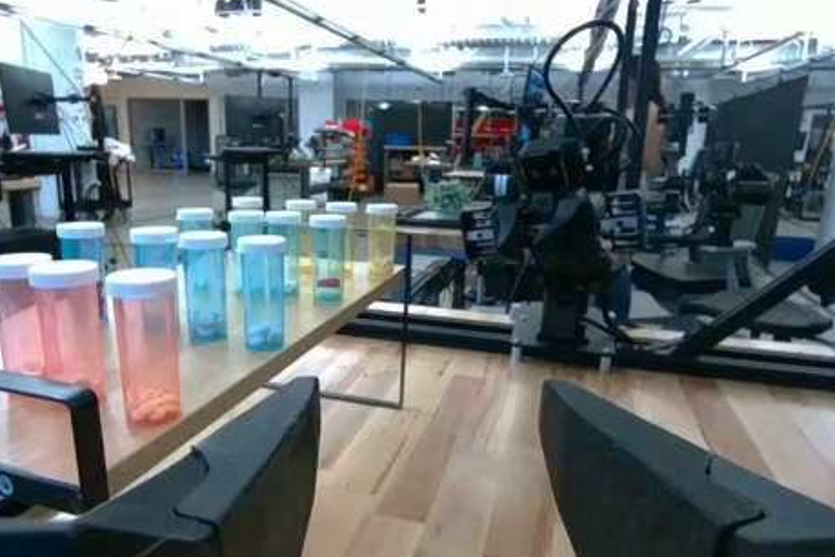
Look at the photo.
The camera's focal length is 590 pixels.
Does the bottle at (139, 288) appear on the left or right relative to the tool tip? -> Left
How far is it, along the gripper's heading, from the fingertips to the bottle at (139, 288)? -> 12.5 centimeters
